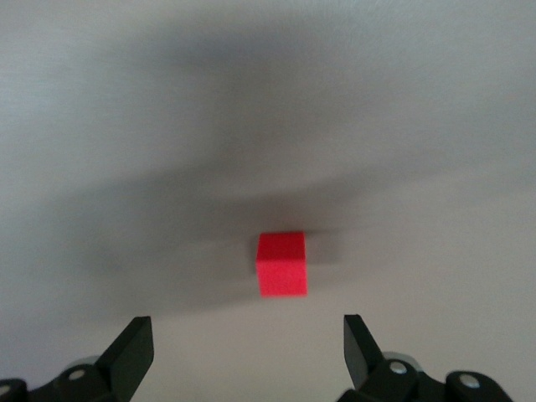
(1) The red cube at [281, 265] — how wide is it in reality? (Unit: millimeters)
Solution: 36 millimeters
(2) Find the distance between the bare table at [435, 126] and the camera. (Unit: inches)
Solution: 8.4 inches
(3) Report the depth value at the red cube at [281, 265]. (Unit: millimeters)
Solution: 234 millimeters
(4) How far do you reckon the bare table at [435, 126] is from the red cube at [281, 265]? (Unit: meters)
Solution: 0.141 meters
